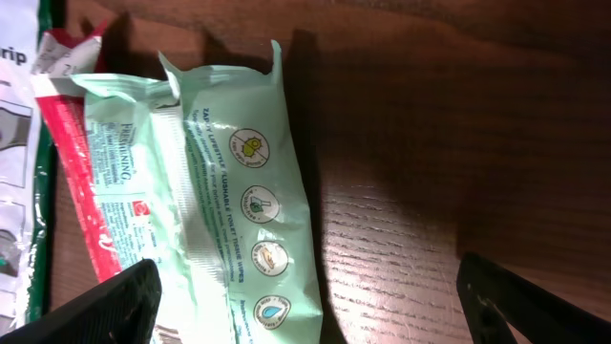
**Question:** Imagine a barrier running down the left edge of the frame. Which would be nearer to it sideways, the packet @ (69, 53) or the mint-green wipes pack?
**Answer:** The packet

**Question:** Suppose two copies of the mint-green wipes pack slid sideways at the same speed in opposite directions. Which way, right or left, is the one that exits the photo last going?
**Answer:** Right

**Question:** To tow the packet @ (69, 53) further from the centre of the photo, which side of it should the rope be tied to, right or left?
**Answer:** Left

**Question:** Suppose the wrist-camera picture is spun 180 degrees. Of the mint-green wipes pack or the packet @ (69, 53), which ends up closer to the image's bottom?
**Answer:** The packet

